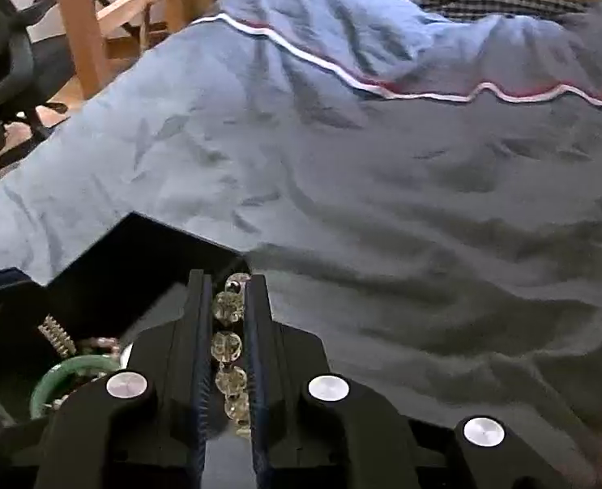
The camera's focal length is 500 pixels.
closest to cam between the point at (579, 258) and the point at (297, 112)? The point at (579, 258).
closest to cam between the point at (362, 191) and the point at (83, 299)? The point at (83, 299).
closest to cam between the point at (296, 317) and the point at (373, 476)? The point at (373, 476).
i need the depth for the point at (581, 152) Approx. 14.5 inches.
